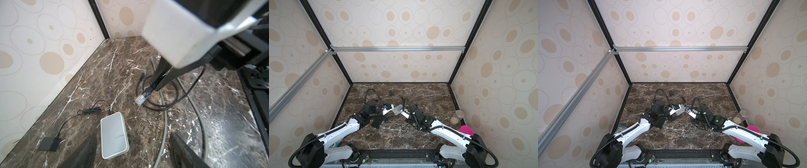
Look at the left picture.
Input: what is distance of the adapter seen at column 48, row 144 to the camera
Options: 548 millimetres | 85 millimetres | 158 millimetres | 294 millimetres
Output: 294 millimetres
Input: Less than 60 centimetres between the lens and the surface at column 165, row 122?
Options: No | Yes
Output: Yes
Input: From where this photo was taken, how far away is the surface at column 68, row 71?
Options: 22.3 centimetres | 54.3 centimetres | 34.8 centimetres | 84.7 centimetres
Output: 54.3 centimetres
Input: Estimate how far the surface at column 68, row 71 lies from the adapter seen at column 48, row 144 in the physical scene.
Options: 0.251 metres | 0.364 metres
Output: 0.364 metres
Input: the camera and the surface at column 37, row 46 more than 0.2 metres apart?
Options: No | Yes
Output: Yes
